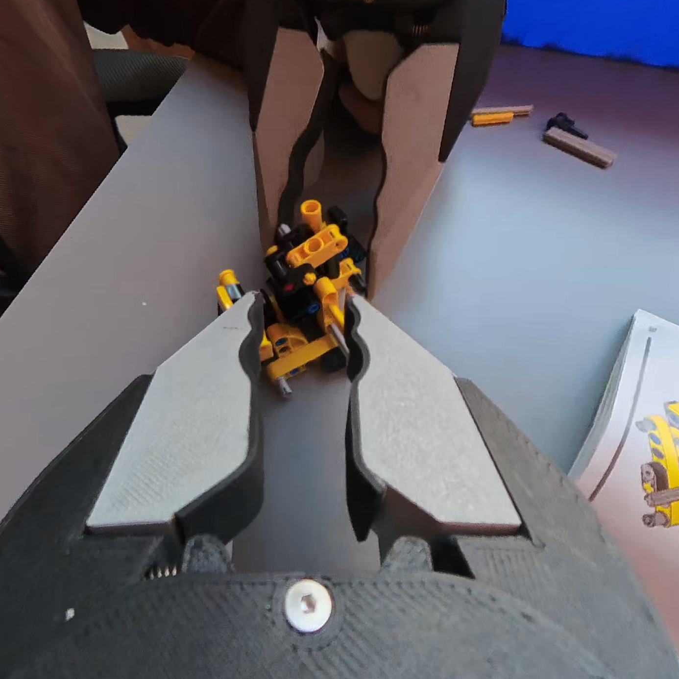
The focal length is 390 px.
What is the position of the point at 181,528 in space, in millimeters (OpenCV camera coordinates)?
(-26, 30, 62)

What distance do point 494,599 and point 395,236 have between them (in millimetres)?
142

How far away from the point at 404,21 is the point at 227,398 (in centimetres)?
15.8

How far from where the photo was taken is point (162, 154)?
0.840ft

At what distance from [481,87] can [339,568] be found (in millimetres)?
186

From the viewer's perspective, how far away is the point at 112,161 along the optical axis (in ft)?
0.925

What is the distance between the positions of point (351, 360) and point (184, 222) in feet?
0.546

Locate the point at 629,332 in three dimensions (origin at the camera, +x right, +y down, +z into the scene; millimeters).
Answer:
(123, -3, 182)

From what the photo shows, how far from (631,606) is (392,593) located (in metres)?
0.033

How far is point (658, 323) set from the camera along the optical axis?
18.2cm

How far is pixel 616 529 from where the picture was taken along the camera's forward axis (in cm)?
13.7

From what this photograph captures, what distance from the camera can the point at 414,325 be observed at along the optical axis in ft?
0.628

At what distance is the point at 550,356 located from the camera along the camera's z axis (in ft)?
0.599

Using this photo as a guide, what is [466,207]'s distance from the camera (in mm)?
224

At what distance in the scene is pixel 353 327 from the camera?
120 mm

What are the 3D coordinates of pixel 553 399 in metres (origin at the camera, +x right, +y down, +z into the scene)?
(0.088, 0.024, 0.174)

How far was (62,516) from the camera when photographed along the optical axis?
6.0 centimetres

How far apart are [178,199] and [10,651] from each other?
236mm
